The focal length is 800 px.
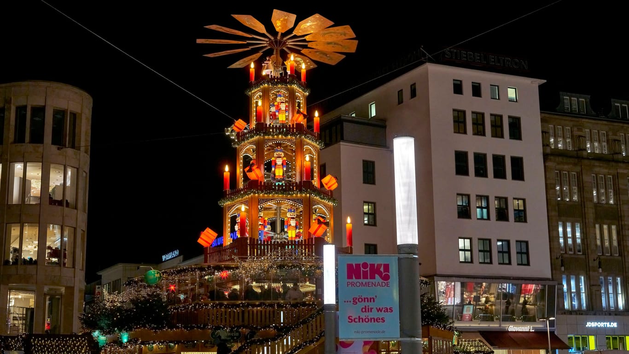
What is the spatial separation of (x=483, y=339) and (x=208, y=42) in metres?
27.8

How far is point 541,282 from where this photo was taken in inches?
2144

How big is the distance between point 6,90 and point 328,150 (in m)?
21.0

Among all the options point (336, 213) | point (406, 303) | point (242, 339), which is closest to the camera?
point (406, 303)

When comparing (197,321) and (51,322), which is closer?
(197,321)

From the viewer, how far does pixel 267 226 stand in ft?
133

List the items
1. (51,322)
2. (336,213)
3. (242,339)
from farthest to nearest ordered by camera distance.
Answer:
1. (336,213)
2. (51,322)
3. (242,339)

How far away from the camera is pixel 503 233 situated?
2114 inches

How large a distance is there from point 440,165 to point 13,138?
26.2 m

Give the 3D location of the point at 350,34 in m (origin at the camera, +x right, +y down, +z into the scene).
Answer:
(1.67, -6.55, 37.03)

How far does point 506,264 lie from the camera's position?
53.6m

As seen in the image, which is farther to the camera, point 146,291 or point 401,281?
point 146,291

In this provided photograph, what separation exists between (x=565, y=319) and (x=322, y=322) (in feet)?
116

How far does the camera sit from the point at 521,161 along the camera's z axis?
5566 cm

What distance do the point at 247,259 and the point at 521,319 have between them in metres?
28.7

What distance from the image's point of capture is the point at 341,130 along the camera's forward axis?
5475 centimetres

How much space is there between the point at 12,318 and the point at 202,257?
24596 mm

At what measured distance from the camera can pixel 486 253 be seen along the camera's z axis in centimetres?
5322

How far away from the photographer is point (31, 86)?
44375 mm

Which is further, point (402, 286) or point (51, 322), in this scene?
point (51, 322)

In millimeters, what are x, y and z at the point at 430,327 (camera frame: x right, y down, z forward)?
(4209, 5459, 29094)

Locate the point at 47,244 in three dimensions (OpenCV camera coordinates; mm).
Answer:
(-14588, 3663, 43938)

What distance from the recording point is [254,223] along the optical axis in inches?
1404
